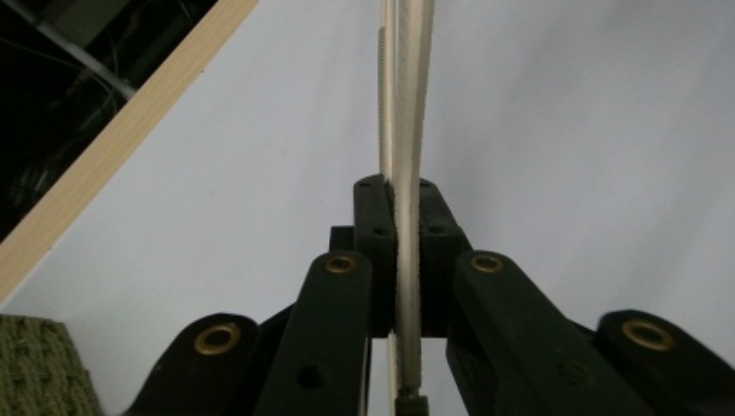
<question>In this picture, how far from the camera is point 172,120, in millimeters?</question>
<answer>326 millimeters.</answer>
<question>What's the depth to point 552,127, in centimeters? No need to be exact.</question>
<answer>Its depth is about 21 centimeters.</answer>
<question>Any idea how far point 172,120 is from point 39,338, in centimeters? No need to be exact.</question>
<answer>approx 19 centimeters</answer>
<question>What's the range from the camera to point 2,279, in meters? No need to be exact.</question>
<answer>Roughly 0.35 meters from the viewpoint.</answer>
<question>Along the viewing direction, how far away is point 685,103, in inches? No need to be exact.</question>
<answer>It's about 8 inches away.</answer>
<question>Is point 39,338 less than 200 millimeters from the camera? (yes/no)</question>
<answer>no</answer>
